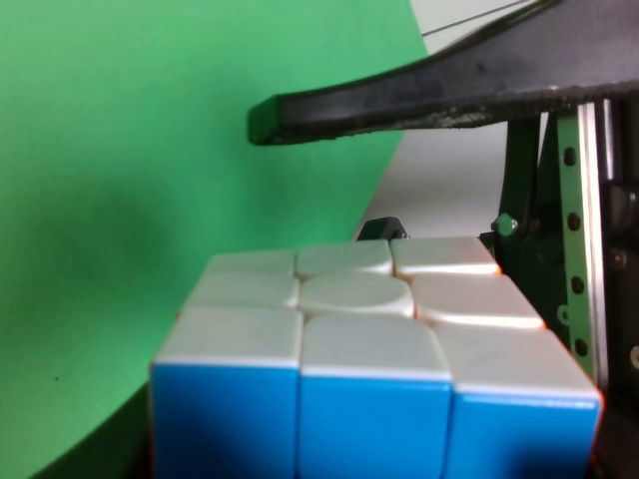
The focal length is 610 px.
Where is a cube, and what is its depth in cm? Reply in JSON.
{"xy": [369, 350], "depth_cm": 7.3}
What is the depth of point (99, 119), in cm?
33.9
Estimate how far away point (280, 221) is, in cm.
44.6
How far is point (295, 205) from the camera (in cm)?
46.1
